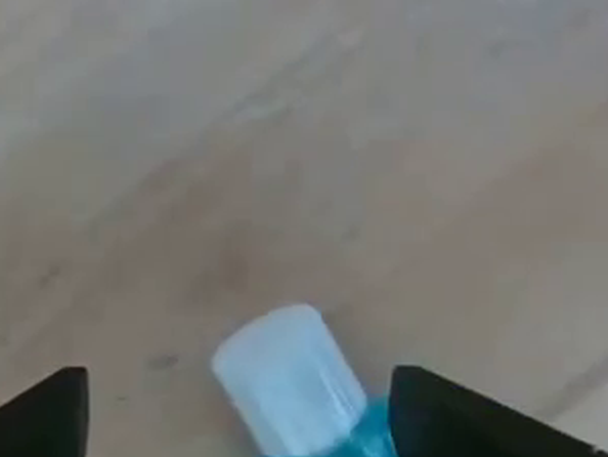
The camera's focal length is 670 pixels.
Estimate the distance between the camera and the spot at x=324, y=285. Measure in metres. Roughly is fine. Answer in JSON.
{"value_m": 0.14}
What's the range from the camera to the spot at x=336, y=228, in metres? Roughly is fine. Answer in JSON.
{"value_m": 0.14}
What distance separates the spot at x=215, y=66 from the camera, in metres? Roughly is fine. Answer in JSON.
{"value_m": 0.13}
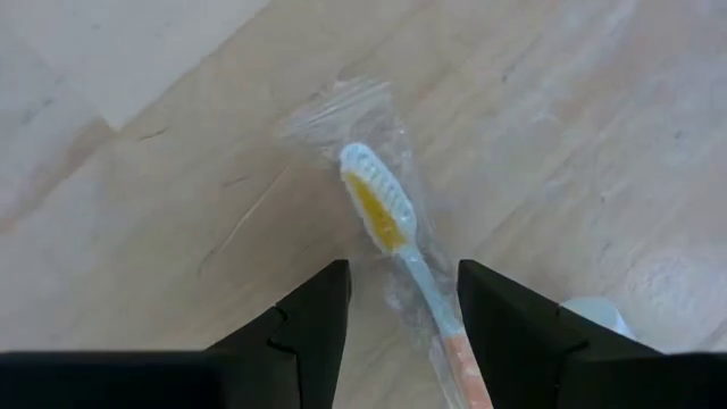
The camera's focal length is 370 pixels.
Estimate the distance between the camera and the spot at x=281, y=85. Measure in metres. Roughly is fine. Answer in JSON.
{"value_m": 0.09}
What's the range from the camera to the spot at x=690, y=267, in metres? Roughly is fine. Answer in JSON.
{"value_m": 0.12}
What distance separates the spot at x=360, y=120 from the camera, in metres? Roughly is fine. Answer in JSON.
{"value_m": 0.10}
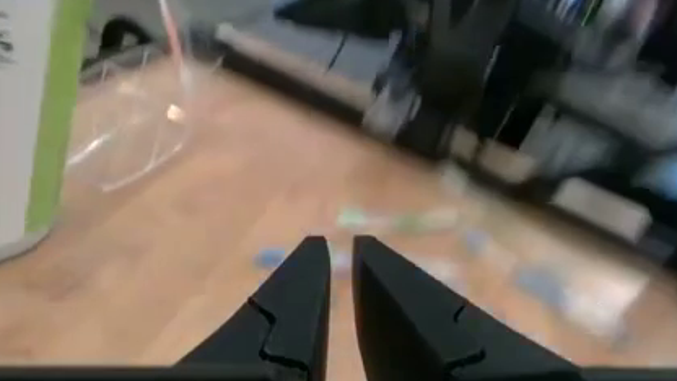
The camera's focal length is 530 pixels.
Estimate the distance between the camera and the spot at x=113, y=10. Measure in metres. Roughly is fine. Answer in JSON.
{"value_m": 3.14}
What's the range from the camera to the spot at x=262, y=5, in metres? Roughly is fine. Answer in JSON.
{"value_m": 4.18}
What distance separates the spot at x=212, y=160 from the camera, in metres? Roughly is fine. Answer in JSON.
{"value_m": 0.52}
